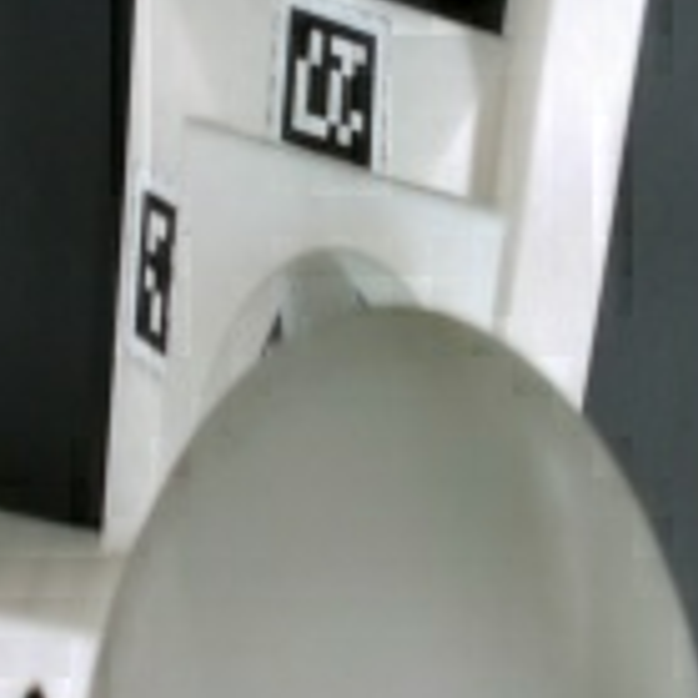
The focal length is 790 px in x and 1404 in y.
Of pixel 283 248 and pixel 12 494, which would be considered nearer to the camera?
pixel 283 248

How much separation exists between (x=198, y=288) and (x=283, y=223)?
0.016 m

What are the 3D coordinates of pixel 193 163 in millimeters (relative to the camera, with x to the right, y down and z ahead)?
(-25, -17, 130)

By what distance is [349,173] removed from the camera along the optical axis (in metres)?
0.134

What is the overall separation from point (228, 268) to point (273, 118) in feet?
0.142

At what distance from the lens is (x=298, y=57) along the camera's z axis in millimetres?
175

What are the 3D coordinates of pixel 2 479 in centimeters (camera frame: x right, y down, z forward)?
(-8.6, 1.8, 19.8)

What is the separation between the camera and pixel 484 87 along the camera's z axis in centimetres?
18.4

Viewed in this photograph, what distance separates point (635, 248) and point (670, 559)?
0.053 meters

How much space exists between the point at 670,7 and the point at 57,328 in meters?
0.158

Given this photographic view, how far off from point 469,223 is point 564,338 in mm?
50

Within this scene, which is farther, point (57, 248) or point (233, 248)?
point (57, 248)

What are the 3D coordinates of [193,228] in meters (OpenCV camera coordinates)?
(-0.026, -0.011, 0.131)

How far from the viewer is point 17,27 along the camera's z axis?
181 mm

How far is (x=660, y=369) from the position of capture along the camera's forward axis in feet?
0.702

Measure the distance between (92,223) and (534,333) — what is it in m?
0.104

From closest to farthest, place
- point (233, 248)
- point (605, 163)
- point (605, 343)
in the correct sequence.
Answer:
point (233, 248), point (605, 163), point (605, 343)

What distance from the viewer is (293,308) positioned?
11.8 centimetres

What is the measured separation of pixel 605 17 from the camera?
165 millimetres

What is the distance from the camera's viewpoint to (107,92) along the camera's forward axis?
186mm

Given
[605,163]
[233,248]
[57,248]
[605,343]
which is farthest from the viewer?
[605,343]

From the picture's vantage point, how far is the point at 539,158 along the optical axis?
6.65 inches

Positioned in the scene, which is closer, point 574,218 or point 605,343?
point 574,218
